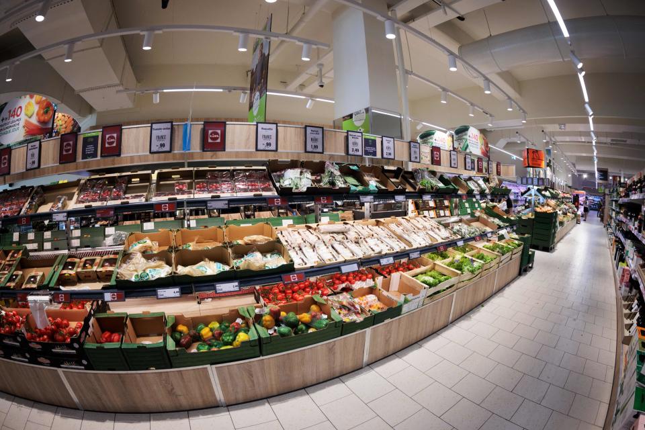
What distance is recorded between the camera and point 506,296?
4.75 meters

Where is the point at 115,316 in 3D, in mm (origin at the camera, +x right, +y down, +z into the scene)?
(-1740, 849, 2289)

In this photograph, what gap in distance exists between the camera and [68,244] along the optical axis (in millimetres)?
2852

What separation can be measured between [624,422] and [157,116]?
11500mm

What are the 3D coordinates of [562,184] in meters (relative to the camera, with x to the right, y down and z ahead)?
(19.17, -2.44, 21.77)

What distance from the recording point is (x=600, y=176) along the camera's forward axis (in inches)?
890

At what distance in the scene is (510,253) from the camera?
16.6ft

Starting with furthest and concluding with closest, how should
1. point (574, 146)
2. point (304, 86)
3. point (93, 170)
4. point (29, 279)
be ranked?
point (574, 146) → point (304, 86) → point (93, 170) → point (29, 279)

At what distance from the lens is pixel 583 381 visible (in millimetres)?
2732

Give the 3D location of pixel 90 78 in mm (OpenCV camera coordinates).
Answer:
(-5294, -3103, 6219)

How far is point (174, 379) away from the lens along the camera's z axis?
210 cm

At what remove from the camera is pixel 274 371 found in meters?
2.29

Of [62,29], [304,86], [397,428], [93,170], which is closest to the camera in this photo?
[397,428]

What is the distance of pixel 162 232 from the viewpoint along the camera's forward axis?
2635mm

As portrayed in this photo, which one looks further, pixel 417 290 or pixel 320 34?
pixel 320 34

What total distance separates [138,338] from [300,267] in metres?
1.54

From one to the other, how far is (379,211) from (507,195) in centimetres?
416

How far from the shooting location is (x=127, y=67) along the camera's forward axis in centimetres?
748

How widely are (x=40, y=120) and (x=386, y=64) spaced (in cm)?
1001

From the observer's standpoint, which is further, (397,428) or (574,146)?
(574,146)

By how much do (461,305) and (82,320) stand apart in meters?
4.29

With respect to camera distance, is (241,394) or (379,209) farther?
(379,209)

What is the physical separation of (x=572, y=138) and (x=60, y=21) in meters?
21.2
